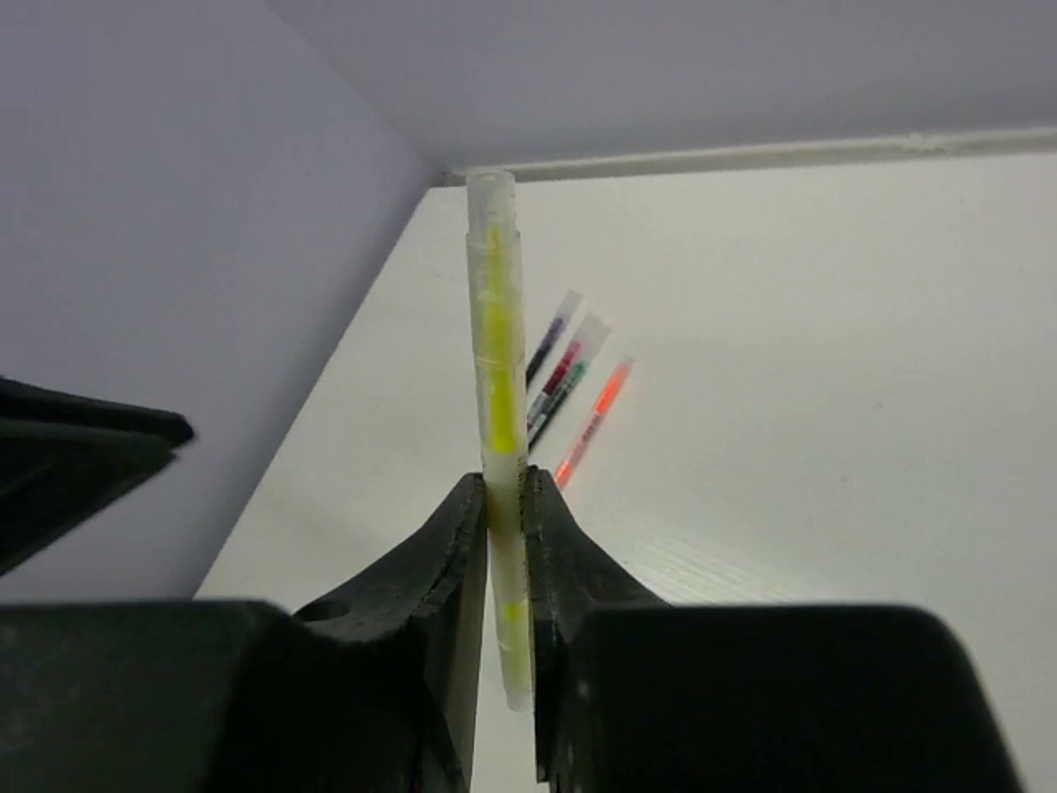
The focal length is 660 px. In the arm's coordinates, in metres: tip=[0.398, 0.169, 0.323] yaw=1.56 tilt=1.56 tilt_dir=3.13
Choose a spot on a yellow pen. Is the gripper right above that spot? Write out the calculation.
Yellow pen: pixel (492, 240)
Spot straight below the gripper: (838, 730)
Error right in the picture ≈ 0.032 m, ignoring height (the point only appears left of the landing spot because of the viewpoint)
Error up in the picture ≈ 0.011 m
Picture right, in the arm's axes = (cos(yaw), sin(yaw)) = (cos(1.56), sin(1.56)) = (0.011, 1.000)
Picture up, in the arm's axes = (-sin(yaw), cos(yaw)) = (-1.000, 0.011)
Move = error right * picture right + error up * picture up = 0.032 * (0.011, 1.000) + 0.011 * (-1.000, 0.011) = (-0.011, 0.032) m
Target = tip + move = (0.398, 0.169) + (-0.011, 0.032) = (0.387, 0.201) m
Distance to move = sqrt((-0.011)^2 + 0.032^2) = 0.034 m
Lined up (within 0.02 m)? 0.034 >= 0.02, so no
